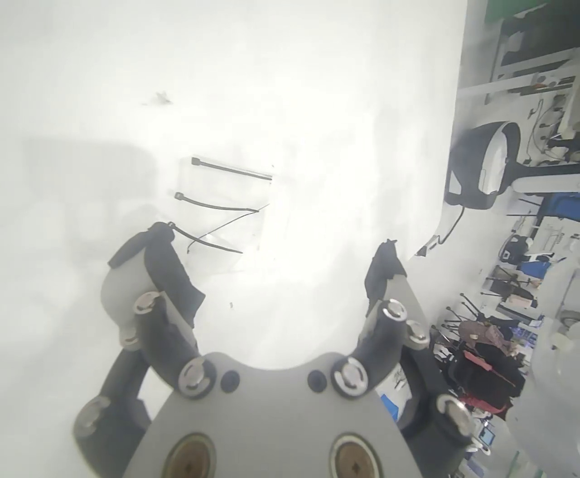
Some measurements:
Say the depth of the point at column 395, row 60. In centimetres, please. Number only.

26.8

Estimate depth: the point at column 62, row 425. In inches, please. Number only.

7.1

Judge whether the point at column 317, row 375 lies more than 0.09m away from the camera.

nope

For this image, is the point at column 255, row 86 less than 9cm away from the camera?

nope

